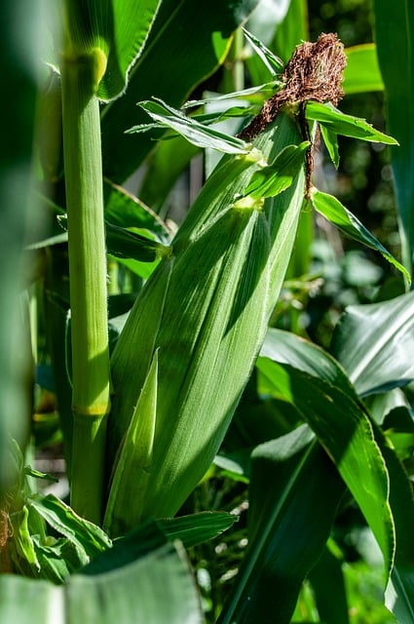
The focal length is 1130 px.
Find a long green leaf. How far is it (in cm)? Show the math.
Position in the image: (341, 442)
Edge pixels: (267, 358), (392, 563)
Apparent span = √((392 - 267)² + (563 - 358)²) = 240 px
Physical span ≈ 16.3 cm
Depth = focal length × physical span / apparent span = 1130 × 16.3 / 240 = 76.7 cm
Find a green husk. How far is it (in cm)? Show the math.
Position in the image: (204, 325)
Edge pixels: (125, 529), (282, 114)
Apparent span = √((282 - 125)² + (529 - 114)²) = 444 px
Physical span ≈ 24.0 cm
Depth = focal length × physical span / apparent span = 1130 × 24.0 / 444 = 61.1 cm
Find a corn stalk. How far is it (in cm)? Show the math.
Position in the image: (84, 267)
Edge pixels: (68, 2), (95, 521)
Apparent span = √((95 - 68)² + (521 - 2)²) = 520 px
Physical span ≈ 26.6 cm
Depth = focal length × physical span / apparent span = 1130 × 26.6 / 520 = 57.8 cm
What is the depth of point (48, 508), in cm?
57.3
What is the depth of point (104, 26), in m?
0.570
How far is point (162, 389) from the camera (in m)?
0.601
